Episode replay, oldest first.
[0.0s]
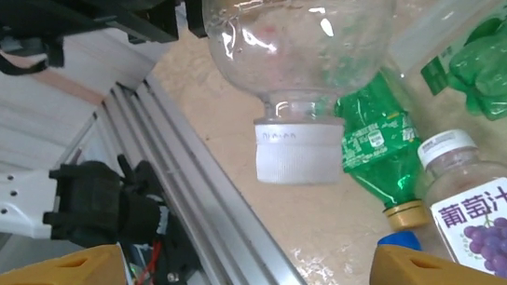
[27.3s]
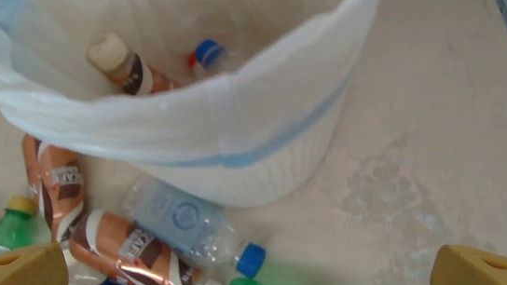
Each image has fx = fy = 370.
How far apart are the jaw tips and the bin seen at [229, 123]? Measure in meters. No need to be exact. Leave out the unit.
0.07
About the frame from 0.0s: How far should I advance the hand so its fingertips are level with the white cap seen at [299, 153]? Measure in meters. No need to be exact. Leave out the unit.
0.04
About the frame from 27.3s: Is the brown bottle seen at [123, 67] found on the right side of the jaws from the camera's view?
No.
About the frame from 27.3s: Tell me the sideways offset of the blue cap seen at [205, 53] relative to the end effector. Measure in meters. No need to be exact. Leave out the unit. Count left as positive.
+0.05
